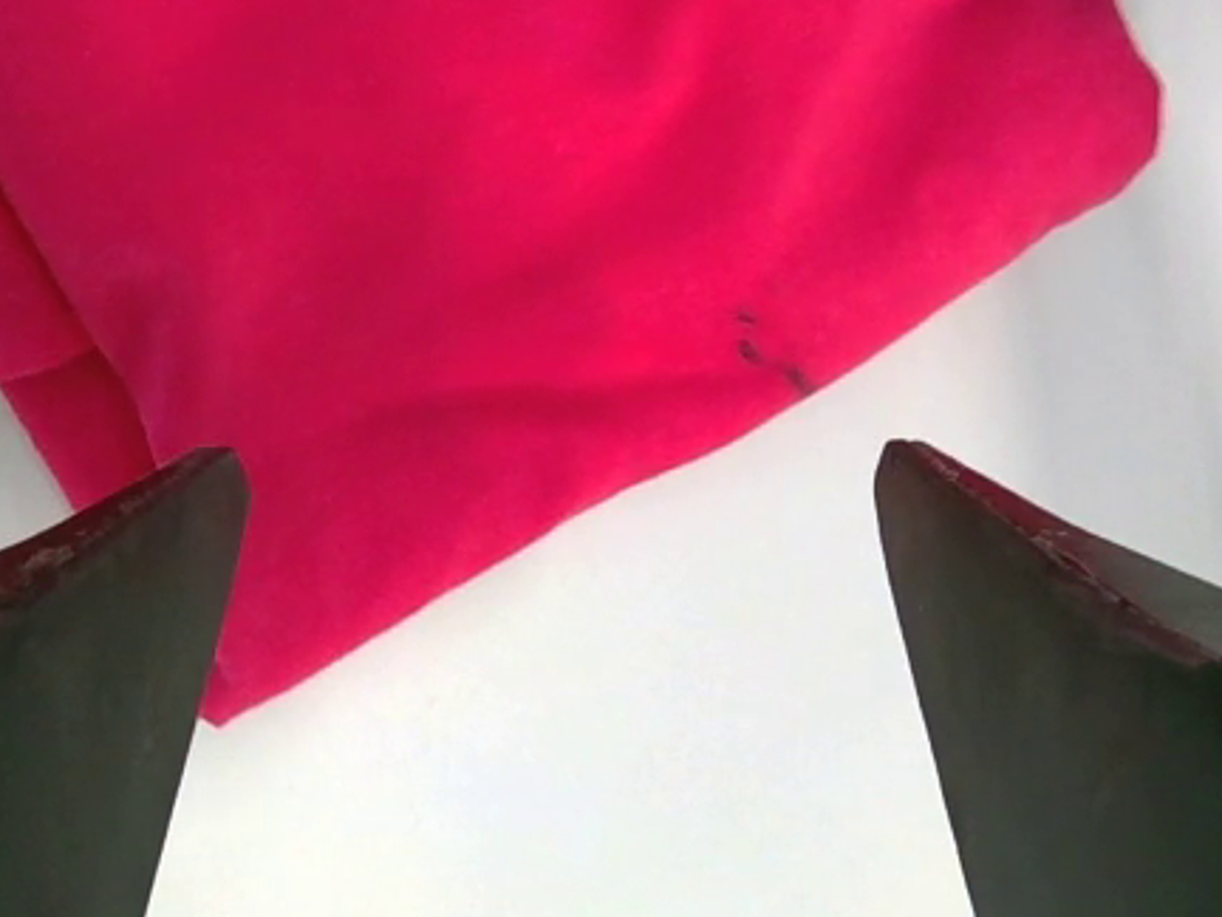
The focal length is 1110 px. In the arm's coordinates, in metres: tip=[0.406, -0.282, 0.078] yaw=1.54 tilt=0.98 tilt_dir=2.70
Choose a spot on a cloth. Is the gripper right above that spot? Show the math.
Cloth: at (434, 80)
Going straight down, the gripper lands at: (416, 431)
Error right in the picture ≈ 0.000 m
Error up in the picture ≈ 0.058 m
Picture right, in the arm's axes = (cos(yaw), sin(yaw)) = (cos(1.54), sin(1.54)) = (0.031, 1.000)
Picture up, in the arm's axes = (-sin(yaw), cos(yaw)) = (-1.000, 0.031)
Move = error right × picture right + error up × picture up = 0.000 × (0.031, 1.000) + 0.058 × (-1.000, 0.031) = (-0.058, 0.002) m
Goal = tip + move = (0.406, -0.282) + (-0.058, 0.002) = (0.348, -0.280) m
Distance to move = √((-0.058)² + 0.002²) = 0.058 m
Lined up (within 0.02 m)? 0.058 ≥ 0.02, so no
